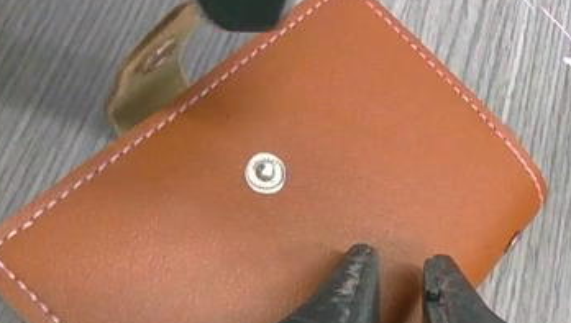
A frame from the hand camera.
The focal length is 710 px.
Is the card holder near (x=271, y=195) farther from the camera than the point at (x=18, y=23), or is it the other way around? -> the point at (x=18, y=23)
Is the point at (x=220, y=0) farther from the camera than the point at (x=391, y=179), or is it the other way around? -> the point at (x=391, y=179)
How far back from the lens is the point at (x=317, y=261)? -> 0.148 meters
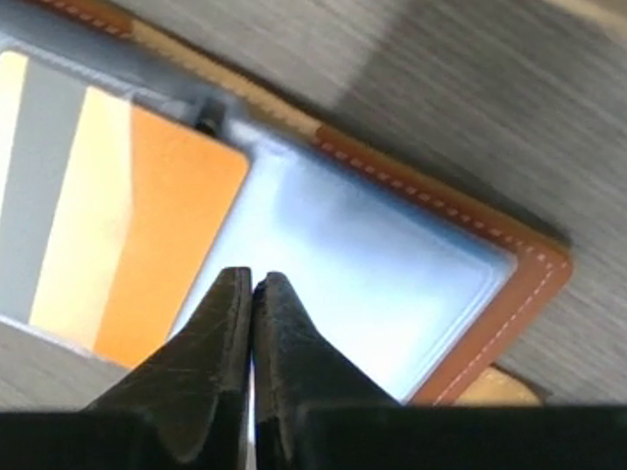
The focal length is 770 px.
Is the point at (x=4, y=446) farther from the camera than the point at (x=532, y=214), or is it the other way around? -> the point at (x=532, y=214)
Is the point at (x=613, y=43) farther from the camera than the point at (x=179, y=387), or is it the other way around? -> the point at (x=613, y=43)
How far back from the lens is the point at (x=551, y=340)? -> 0.173 meters
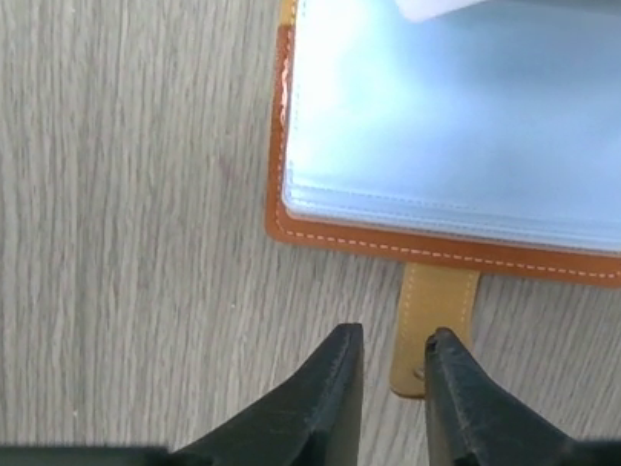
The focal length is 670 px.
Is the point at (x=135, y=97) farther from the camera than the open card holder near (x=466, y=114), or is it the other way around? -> the point at (x=135, y=97)
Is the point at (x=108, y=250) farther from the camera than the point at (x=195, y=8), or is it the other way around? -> the point at (x=108, y=250)
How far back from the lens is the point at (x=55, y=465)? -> 0.035 meters
